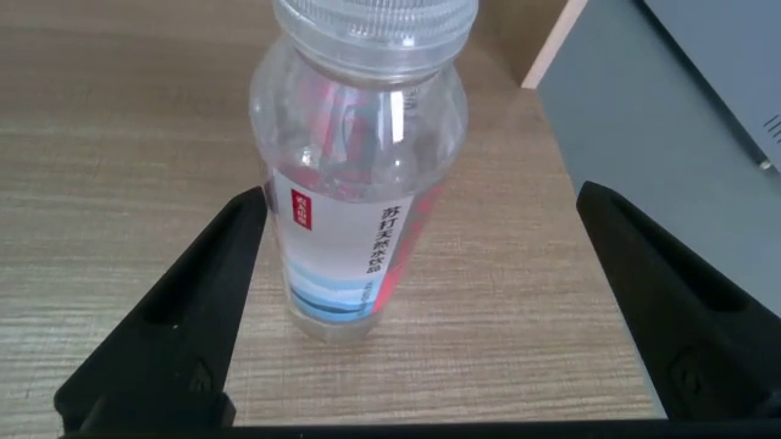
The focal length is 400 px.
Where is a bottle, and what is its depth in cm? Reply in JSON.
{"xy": [360, 183], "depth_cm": 9.9}
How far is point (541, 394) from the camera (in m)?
0.23
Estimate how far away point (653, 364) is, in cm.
8.6
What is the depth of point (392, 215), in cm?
11.0
